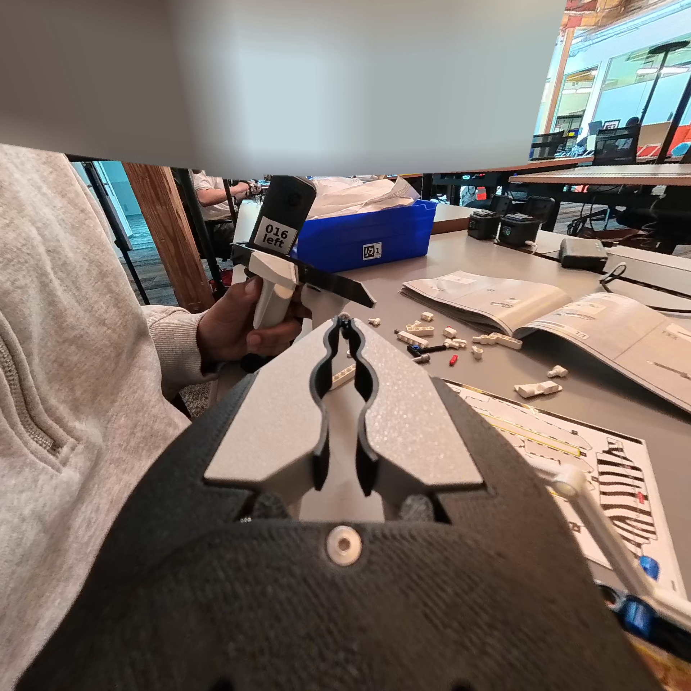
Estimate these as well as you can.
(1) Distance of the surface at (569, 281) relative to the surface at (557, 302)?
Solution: 0.132 metres
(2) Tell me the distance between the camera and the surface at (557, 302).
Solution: 0.355 metres
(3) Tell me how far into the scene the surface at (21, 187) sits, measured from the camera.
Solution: 0.162 metres
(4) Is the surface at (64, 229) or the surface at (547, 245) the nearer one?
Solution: the surface at (64, 229)
